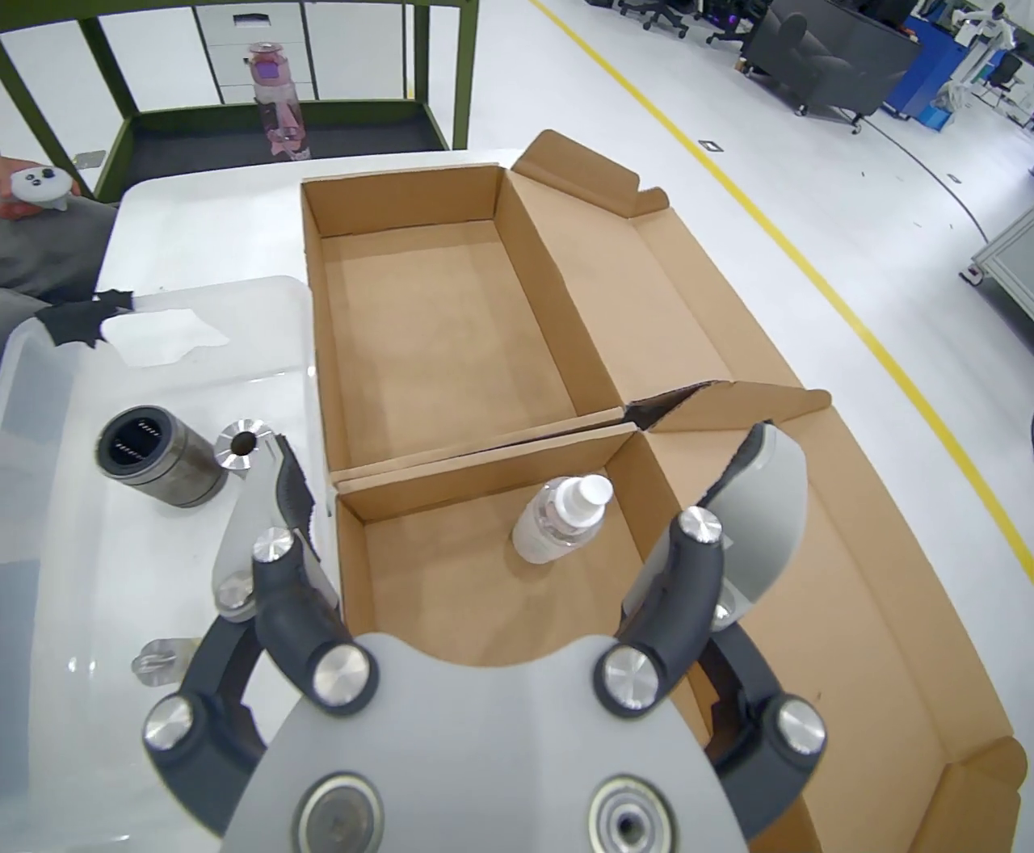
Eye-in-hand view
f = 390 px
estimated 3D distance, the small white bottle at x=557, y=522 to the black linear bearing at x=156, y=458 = 9.9 inches
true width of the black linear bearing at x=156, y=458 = 2.1 inches
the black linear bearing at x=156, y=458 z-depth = 9.2 inches
